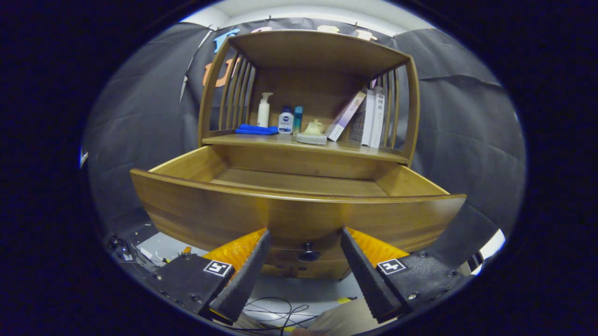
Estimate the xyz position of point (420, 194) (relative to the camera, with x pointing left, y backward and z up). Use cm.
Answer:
(-24.5, -24.1, -6.0)

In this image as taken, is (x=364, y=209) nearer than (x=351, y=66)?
Yes

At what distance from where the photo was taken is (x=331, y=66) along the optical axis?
0.465 meters

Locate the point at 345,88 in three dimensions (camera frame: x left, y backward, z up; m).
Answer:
(-0.191, -0.576, 0.426)

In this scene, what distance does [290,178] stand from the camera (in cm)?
41.9

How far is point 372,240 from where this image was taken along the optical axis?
0.102 metres

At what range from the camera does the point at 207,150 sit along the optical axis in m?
0.313

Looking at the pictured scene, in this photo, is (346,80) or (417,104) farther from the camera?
(346,80)

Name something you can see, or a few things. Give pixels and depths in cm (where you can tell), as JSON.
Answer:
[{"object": "countertop", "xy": [364, 150]}, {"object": "pump bottle", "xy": [264, 108], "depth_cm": 54.7}, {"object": "teal bottle", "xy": [297, 118], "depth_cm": 59.8}, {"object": "small pale pot", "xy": [313, 132]}, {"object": "blue cloth", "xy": [255, 129], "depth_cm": 51.1}]

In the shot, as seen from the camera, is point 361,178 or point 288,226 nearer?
point 288,226

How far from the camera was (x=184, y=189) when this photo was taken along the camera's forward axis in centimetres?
11.6

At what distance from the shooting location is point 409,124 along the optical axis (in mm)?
314

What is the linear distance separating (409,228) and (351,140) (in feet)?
1.720

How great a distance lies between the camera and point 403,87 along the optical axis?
701 mm

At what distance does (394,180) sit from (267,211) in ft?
1.171

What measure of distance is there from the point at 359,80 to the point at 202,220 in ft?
2.595

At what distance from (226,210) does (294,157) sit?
1.046 ft

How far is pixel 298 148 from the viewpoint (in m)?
0.330
